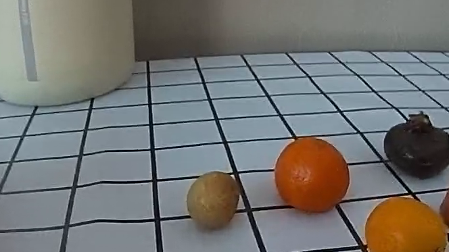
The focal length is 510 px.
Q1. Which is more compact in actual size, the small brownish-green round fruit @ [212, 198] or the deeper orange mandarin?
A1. the small brownish-green round fruit

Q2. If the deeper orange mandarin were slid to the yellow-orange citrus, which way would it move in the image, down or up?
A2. down

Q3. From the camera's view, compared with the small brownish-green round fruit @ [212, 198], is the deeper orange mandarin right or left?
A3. right

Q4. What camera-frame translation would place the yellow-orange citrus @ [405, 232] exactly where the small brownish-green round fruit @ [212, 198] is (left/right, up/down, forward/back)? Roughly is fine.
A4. left: 83 mm, up: 14 mm and forward: 35 mm

